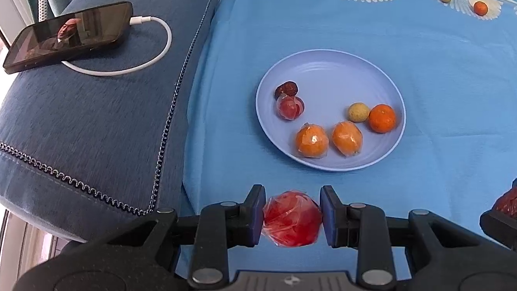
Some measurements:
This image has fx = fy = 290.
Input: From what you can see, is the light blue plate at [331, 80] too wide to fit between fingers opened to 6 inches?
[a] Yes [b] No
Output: [a]
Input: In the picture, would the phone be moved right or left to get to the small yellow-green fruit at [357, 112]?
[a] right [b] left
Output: [a]
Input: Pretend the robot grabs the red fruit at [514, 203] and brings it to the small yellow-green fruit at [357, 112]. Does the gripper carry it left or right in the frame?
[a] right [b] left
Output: [b]
